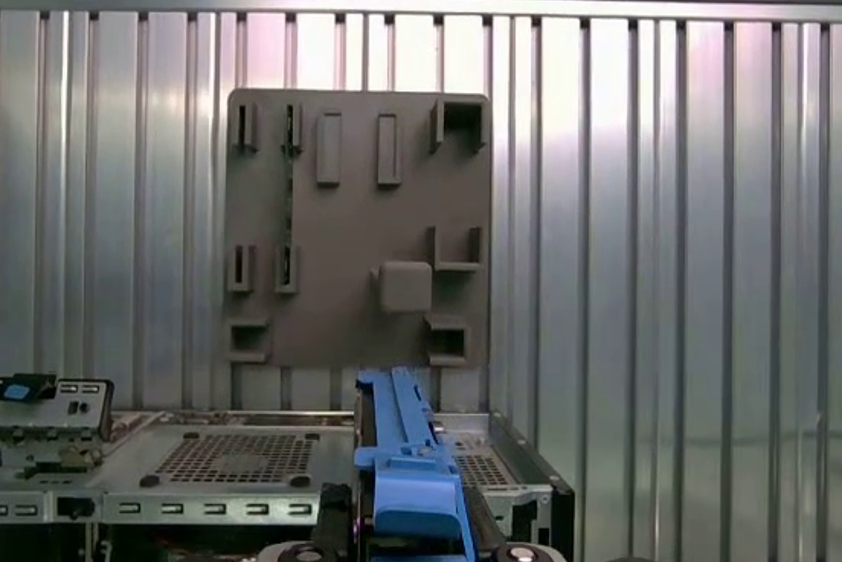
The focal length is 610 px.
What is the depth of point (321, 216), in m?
0.471
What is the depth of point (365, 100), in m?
0.471
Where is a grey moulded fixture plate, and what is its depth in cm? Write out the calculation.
Location: (359, 229)
Opposite edges: (355, 365), (360, 93)
Size in pixels = √((360 − 355)² + (365 − 93)²) = 272 px
Actual size ≈ 21.2 cm
Distance = focal length × actual size / size in pixels = 610 × 21.2 / 272 = 47.5 cm
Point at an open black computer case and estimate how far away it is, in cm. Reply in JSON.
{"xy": [229, 455], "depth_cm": 36.6}
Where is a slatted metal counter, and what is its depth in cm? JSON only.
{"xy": [642, 191], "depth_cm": 48.7}
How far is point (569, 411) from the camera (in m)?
0.486
